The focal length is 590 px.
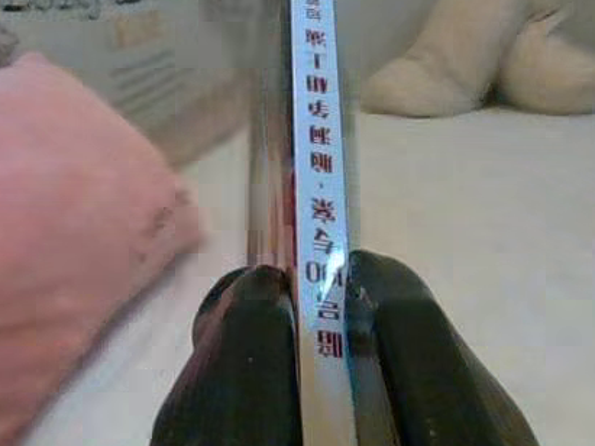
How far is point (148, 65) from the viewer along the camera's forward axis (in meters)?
0.866

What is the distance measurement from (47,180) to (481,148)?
710mm

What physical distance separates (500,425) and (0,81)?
0.496m

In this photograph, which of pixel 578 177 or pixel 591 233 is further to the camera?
pixel 578 177

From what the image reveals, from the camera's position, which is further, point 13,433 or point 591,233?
point 591,233

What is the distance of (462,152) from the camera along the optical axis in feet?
3.006

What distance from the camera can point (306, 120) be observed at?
9.7cm

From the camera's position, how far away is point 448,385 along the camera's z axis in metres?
0.066

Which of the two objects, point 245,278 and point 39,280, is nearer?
point 245,278

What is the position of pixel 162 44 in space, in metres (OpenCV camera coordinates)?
(-0.213, -0.281, 0.917)

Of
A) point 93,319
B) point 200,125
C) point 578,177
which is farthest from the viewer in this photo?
point 200,125

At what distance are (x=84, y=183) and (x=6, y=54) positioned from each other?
252mm

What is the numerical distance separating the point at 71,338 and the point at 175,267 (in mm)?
177

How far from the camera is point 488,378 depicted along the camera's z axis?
6.9cm

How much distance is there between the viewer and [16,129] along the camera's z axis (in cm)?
41.6

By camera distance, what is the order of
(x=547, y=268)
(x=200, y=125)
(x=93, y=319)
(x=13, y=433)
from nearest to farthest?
(x=13, y=433) → (x=93, y=319) → (x=547, y=268) → (x=200, y=125)

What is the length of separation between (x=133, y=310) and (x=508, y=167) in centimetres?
60.3

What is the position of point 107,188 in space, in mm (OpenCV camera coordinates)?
(-150, -26, 456)

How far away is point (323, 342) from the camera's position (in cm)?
8.5

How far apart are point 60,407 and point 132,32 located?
60.4 cm

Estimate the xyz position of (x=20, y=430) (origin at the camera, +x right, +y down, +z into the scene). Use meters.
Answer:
(-0.170, 0.127, 0.351)

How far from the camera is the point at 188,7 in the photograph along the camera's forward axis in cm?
102.2

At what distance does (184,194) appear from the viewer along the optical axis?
1.859ft
